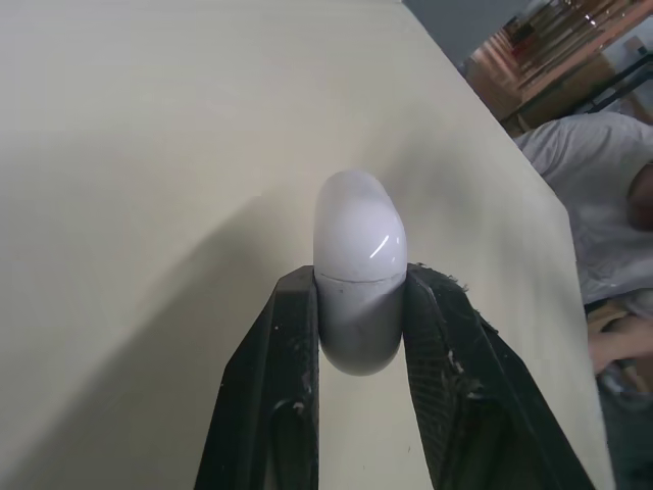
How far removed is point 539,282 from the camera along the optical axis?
0.36m

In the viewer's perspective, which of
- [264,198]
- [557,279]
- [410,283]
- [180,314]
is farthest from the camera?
[557,279]

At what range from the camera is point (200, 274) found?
0.440 feet

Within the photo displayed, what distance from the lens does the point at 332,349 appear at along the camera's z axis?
8.7 cm

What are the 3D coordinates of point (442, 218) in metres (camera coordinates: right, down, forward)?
(0.083, -0.019, 0.293)

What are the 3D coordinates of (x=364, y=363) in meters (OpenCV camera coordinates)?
(0.008, 0.025, 0.086)

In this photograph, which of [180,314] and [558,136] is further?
[558,136]

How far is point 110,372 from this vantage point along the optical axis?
0.335 feet

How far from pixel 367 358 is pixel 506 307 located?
238 mm

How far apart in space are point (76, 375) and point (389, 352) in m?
0.08

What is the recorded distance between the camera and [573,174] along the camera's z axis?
3.170 ft

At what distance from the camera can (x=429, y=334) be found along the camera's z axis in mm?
70

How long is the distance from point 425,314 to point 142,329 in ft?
0.27

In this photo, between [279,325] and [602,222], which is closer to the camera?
[279,325]

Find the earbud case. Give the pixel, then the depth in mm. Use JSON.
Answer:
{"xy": [355, 245], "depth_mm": 78}

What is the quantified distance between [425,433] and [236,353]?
3.7cm

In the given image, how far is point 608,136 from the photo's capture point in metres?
0.95

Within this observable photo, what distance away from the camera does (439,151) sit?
0.35m
